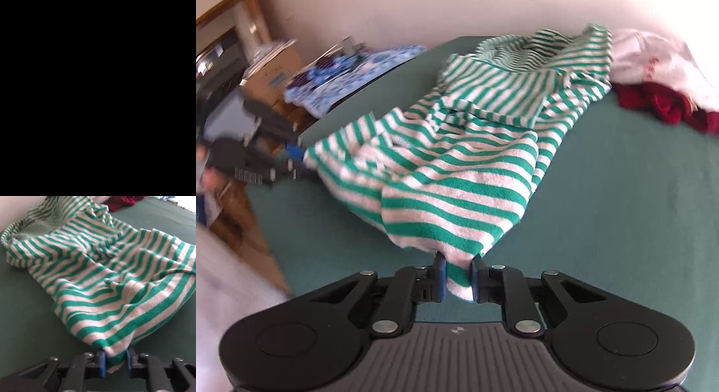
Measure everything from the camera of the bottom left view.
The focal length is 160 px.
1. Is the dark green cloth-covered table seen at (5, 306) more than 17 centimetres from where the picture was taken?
yes
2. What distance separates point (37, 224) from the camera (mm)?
about 447 millimetres
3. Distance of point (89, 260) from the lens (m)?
about 0.26 metres
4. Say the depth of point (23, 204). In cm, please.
about 55 centimetres
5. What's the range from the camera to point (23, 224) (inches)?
about 18 inches
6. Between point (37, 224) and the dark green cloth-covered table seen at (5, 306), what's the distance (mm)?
about 303 millimetres
